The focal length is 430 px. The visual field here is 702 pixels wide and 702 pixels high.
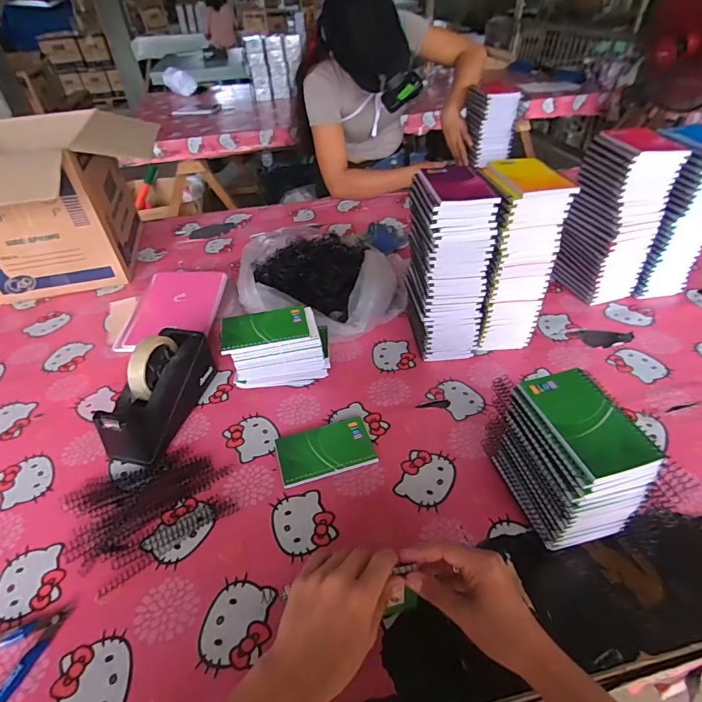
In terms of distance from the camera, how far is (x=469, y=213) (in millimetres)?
577

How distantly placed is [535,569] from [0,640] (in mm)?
577

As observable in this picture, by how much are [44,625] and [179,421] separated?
0.917 feet

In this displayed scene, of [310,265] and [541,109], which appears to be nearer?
[310,265]

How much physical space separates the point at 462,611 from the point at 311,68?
1287 mm

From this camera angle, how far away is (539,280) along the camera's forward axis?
0.675m

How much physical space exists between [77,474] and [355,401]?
416mm

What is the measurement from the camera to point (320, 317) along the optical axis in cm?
76.2

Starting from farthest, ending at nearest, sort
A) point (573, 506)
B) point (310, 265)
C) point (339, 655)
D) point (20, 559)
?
1. point (310, 265)
2. point (20, 559)
3. point (573, 506)
4. point (339, 655)

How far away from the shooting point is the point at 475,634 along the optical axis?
373mm

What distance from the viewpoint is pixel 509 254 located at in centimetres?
64.0

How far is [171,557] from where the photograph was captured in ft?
1.688

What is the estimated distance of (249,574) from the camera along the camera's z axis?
0.495 metres

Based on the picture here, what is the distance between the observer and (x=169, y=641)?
0.449m

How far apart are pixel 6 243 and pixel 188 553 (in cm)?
78.7

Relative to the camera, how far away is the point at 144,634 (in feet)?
1.491

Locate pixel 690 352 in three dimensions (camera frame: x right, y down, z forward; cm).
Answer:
(59.9, 0.3, 75.7)

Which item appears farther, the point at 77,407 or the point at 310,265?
the point at 310,265

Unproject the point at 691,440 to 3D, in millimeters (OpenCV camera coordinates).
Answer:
(484, 126, 609)

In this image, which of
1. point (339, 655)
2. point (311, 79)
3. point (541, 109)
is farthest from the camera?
point (541, 109)

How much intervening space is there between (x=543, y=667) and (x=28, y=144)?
4.924 feet

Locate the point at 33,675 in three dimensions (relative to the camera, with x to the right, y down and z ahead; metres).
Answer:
(-0.318, 0.325, 0.430)

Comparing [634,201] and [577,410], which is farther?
[634,201]
